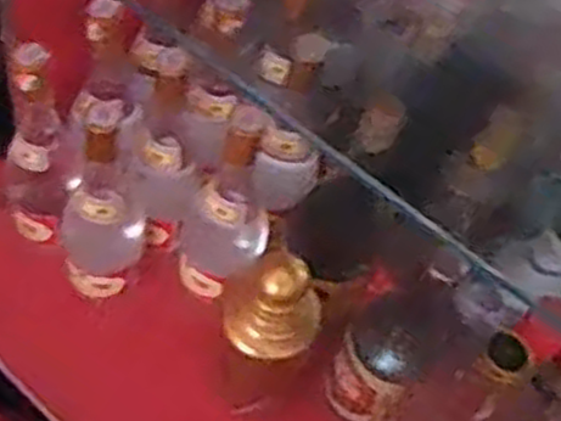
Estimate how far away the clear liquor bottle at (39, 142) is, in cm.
77.3
